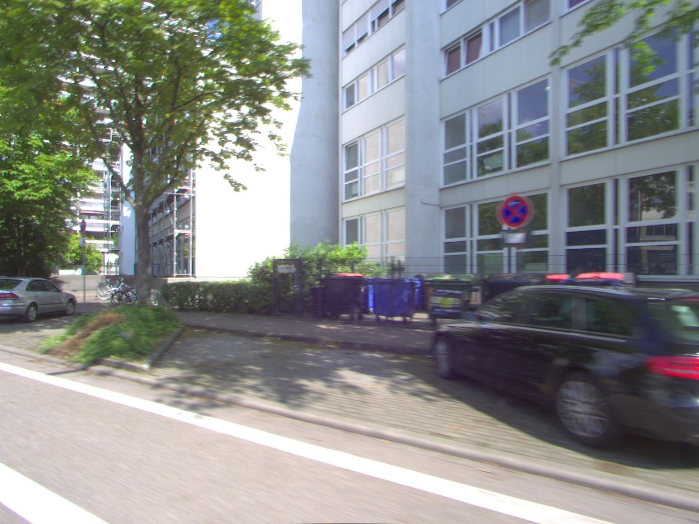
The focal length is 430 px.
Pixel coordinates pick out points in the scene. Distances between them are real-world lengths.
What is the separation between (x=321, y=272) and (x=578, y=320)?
9771 mm

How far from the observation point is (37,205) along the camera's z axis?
20.9 metres

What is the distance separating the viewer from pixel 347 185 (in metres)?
22.7

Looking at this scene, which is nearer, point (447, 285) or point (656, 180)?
point (447, 285)

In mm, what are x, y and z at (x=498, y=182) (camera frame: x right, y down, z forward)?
(5555, -2858, 16200)

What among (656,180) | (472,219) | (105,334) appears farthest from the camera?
(472,219)

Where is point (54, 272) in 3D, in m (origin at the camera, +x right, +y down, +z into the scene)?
(-22.97, 0.78, 32.97)

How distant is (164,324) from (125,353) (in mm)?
3986

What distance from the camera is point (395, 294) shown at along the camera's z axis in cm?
1244

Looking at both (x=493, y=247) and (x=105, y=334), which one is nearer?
(x=105, y=334)

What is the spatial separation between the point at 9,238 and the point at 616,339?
29.9 metres

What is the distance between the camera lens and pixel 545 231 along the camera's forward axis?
16.9 meters

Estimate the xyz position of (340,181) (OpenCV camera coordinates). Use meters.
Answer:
(-0.52, -4.09, 22.77)

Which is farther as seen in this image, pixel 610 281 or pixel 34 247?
pixel 34 247

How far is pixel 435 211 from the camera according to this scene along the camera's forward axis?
18.6 metres

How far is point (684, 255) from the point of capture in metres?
11.2

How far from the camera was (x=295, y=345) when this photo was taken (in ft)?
32.8

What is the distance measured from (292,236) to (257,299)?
27.4 ft

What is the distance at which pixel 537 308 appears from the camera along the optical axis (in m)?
4.98

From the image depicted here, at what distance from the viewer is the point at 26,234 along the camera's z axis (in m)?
24.4

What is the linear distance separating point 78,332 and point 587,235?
45.3 ft

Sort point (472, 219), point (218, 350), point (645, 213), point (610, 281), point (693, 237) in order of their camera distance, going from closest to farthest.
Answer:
1. point (218, 350)
2. point (610, 281)
3. point (693, 237)
4. point (645, 213)
5. point (472, 219)

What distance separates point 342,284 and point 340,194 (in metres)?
10.4
